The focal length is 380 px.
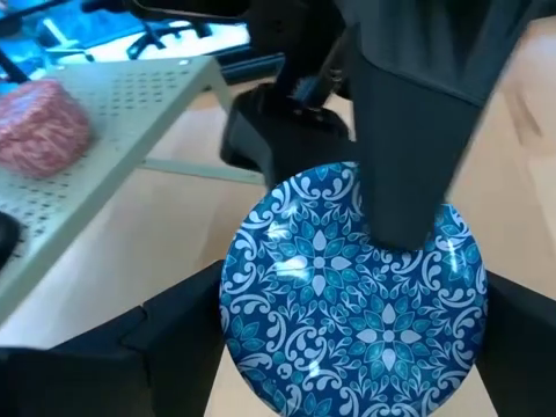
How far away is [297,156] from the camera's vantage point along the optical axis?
14.9cm

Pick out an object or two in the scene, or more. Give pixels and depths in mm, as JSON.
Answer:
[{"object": "blue patterned tin", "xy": [353, 289], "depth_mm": 85}]

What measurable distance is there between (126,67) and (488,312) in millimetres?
338

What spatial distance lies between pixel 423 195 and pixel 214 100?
48.8cm

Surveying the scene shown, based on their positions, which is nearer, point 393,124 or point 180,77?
point 393,124

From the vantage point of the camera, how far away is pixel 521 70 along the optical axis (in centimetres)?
35.6

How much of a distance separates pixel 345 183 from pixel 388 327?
0.035 metres

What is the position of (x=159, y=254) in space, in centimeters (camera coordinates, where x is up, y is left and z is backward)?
(-4.5, 11.6, -37.8)

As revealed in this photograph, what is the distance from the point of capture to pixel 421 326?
0.272ft

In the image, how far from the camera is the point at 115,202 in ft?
1.512

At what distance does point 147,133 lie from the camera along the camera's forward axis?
0.825ft

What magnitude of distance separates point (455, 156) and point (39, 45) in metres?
4.266

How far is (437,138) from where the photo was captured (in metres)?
0.076

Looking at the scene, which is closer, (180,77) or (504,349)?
(504,349)

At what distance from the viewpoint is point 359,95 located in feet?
0.267

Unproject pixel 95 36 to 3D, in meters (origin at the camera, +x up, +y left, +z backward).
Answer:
(1.485, 1.567, -3.362)

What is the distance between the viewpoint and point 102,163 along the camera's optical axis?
243 mm

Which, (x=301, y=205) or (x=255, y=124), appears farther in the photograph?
(x=255, y=124)
